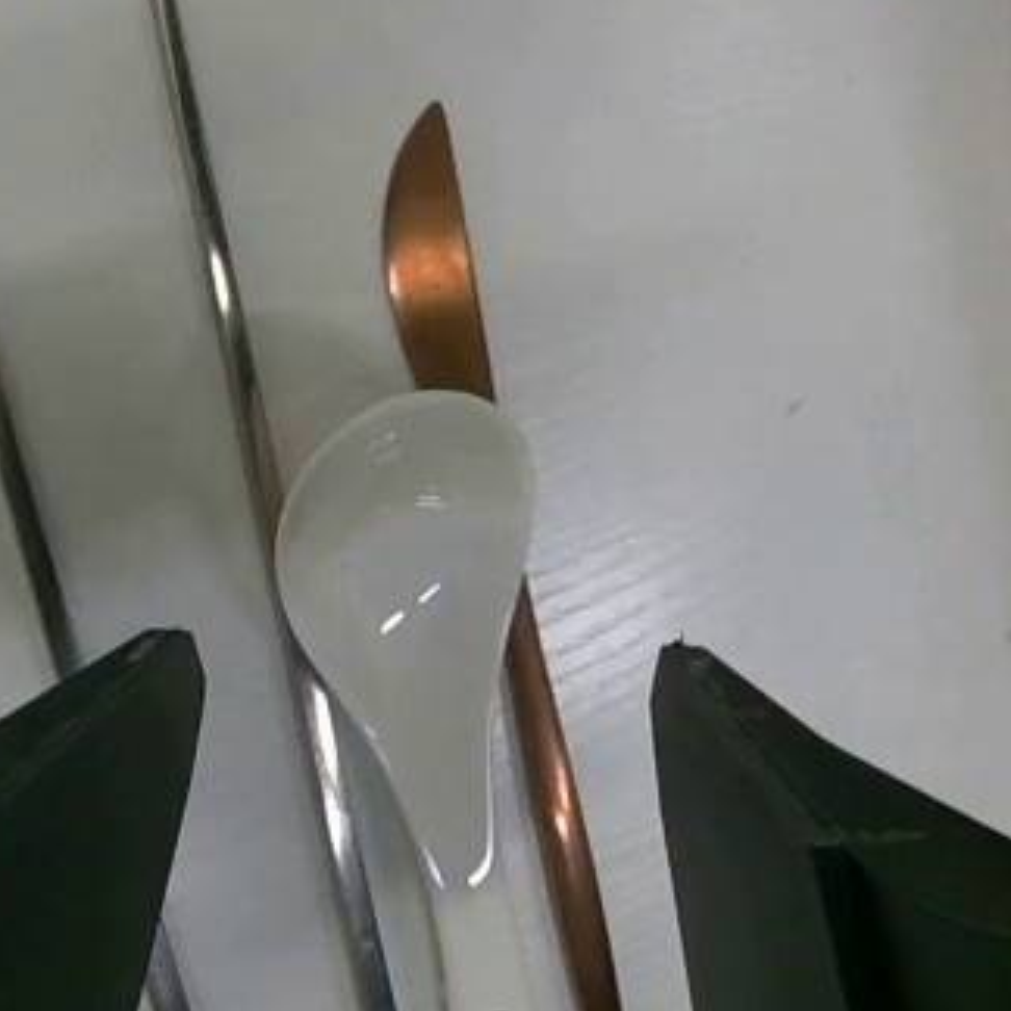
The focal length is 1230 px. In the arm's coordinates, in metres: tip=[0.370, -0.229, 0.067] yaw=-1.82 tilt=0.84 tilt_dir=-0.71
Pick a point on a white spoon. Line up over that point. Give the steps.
White spoon: pixel (407, 519)
Going straight down, the gripper lands at: (309, 604)
Error right in the picture: about 0.014 m
Error up in the picture: about 0.013 m
Picture right, in the arm's axes = (cos(yaw), sin(yaw)) = (cos(-1.82), sin(-1.82)) = (-0.247, -0.969)
Picture up, in the arm's axes = (-sin(yaw), cos(yaw)) = (0.969, -0.247)
Move = error right * picture right + error up * picture up = 0.014 * (-0.247, -0.969) + 0.013 * (0.969, -0.247) = (0.009, -0.017) m
Goal = tip + move = (0.370, -0.229) + (0.009, -0.017) = (0.379, -0.246) m
Distance to move = sqrt(0.009^2 + (-0.017)^2) = 0.019 m
Already lined up (within 0.02 m)? 0.019 < 0.02, so yes
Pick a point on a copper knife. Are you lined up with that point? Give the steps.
Copper knife: pixel (425, 251)
Going straight down, the gripper lands at: (309, 604)
Error right in the picture: about 0.025 m
Error up in the picture: about 0.054 m
Picture right, in the arm's axes = (cos(yaw), sin(yaw)) = (cos(-1.82), sin(-1.82)) = (-0.247, -0.969)
Picture up, in the arm's axes = (-sin(yaw), cos(yaw)) = (0.969, -0.247)
Move = error right * picture right + error up * picture up = 0.025 * (-0.247, -0.969) + 0.054 * (0.969, -0.247) = (0.046, -0.038) m
Goal = tip + move = (0.370, -0.229) + (0.046, -0.038) = (0.416, -0.267) m
Distance to move = sqrt(0.046^2 + (-0.038)^2) = 0.060 m
Lined up (within 0.02 m)? 0.060 >= 0.02, so no
